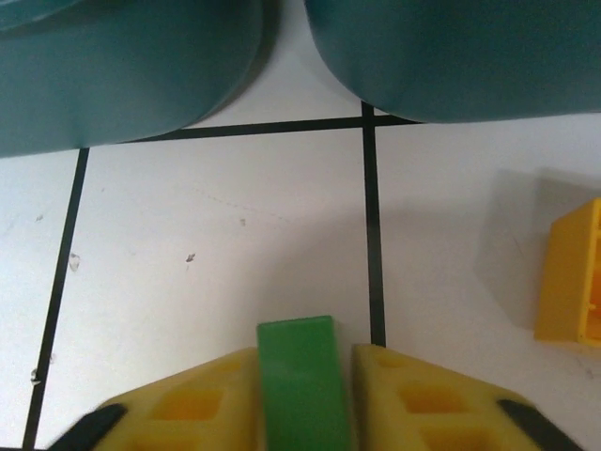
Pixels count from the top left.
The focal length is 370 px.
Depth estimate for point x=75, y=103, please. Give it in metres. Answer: 0.097
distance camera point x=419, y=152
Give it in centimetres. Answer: 11.3
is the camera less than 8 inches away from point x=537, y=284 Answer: Yes.
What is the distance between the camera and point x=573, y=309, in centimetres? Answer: 8.1
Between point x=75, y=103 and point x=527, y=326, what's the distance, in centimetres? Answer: 13.2
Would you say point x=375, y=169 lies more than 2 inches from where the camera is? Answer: Yes.
